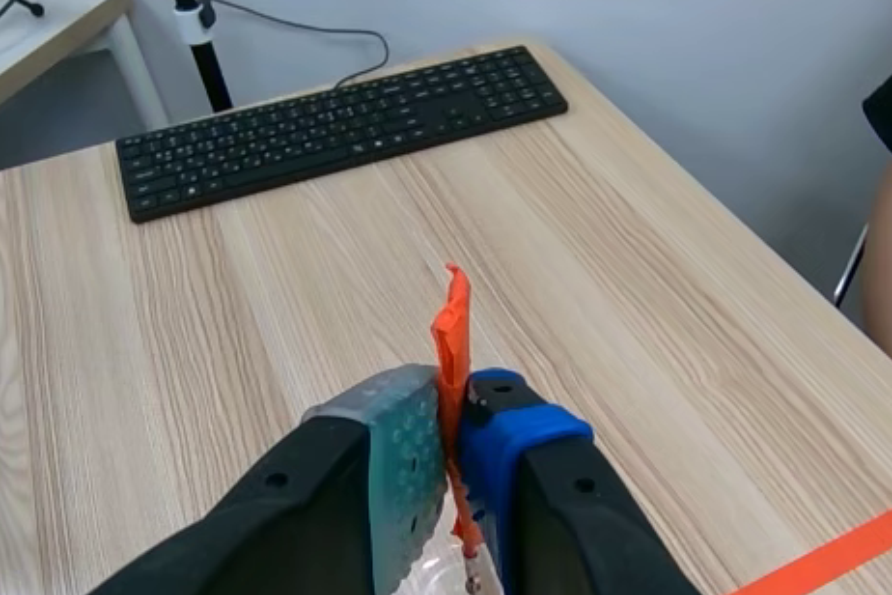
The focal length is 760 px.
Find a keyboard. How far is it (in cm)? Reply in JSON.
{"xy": [234, 153], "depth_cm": 70.5}
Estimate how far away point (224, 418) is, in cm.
52.8
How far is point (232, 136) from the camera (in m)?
0.721
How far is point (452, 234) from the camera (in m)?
0.648
